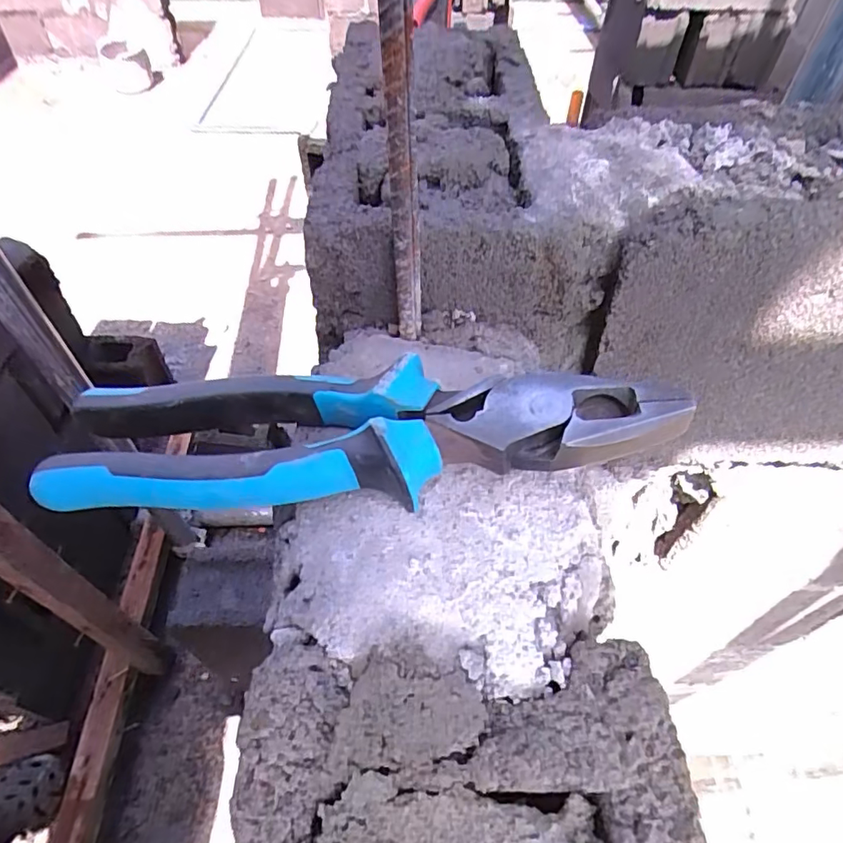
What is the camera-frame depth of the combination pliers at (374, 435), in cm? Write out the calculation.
Edge pixels: (75, 414), (694, 414)
Physical size across the line of sight ≈ 22.6 cm
Size in the image = 694 − 75 = 619 px
Focal length ≈ 540 px
Depth = focal length × physical size / size in the image = 540 × 22.6 / 619 = 19.7 cm
